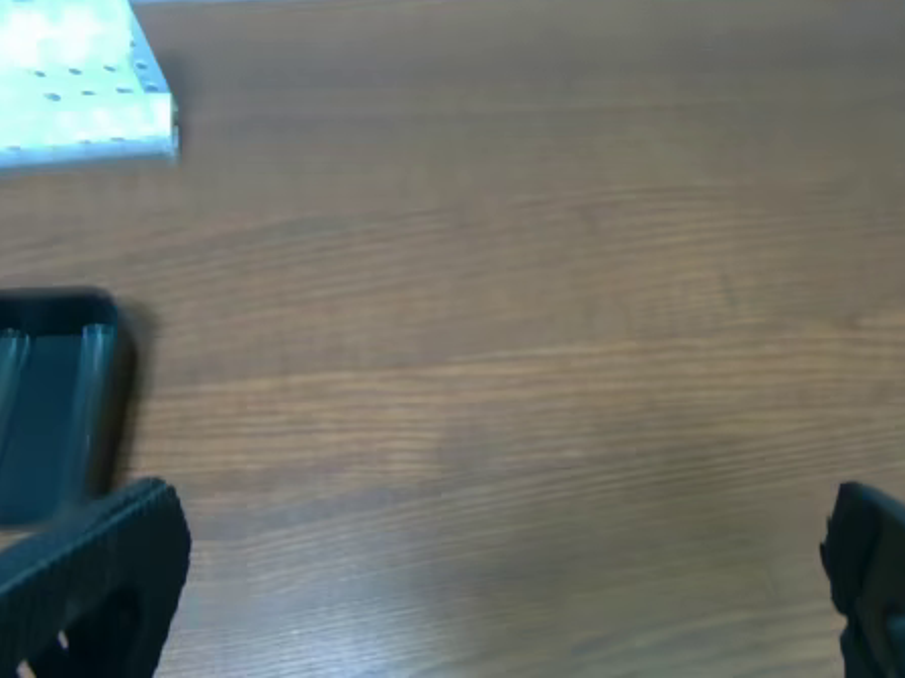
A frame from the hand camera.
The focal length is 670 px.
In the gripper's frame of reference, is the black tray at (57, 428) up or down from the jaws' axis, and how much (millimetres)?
down: 131
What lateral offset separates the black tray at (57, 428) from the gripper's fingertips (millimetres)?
left: 228
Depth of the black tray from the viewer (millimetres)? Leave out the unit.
331
